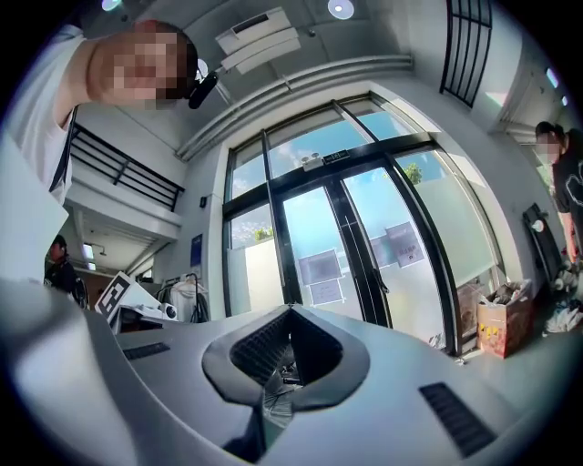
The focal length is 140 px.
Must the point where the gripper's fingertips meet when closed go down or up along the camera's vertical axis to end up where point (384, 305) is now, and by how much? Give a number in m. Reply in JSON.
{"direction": "down", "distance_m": 0.609}

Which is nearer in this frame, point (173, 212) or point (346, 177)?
point (346, 177)

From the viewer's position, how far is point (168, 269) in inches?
78.71

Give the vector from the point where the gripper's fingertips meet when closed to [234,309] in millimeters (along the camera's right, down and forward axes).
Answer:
(-769, 951, 1550)

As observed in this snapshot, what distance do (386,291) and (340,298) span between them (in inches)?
17.88

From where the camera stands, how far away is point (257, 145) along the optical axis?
2700 mm

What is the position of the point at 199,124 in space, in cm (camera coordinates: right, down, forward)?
(-234.6, -285.5, 253.8)

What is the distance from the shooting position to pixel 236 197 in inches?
84.61

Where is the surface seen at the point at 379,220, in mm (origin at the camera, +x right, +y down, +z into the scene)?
(949, -165, 1345)

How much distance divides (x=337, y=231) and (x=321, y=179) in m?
0.764

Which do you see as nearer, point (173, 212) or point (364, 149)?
point (364, 149)

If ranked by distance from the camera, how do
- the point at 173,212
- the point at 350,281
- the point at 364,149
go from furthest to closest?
the point at 173,212
the point at 364,149
the point at 350,281

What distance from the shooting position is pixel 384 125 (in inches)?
70.84

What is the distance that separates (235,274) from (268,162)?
1916 millimetres

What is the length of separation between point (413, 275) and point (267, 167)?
8.233ft

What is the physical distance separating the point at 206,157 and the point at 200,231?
2.059m

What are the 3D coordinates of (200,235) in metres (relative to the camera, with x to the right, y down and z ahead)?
(-1.361, -0.009, 1.841)

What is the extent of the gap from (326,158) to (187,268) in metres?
2.574

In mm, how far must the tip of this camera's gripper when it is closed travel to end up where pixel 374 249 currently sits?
1460

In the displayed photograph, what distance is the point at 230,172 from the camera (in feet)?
8.505

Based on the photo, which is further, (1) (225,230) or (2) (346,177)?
(1) (225,230)

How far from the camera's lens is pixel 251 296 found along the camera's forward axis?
5.400 feet

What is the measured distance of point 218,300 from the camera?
155.8cm

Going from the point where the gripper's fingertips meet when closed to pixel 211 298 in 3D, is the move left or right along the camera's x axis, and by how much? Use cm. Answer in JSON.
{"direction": "left", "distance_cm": 98.8}

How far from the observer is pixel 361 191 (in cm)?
151.0

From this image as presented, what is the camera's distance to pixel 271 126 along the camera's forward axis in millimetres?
2650

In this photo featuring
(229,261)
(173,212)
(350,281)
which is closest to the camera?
(350,281)
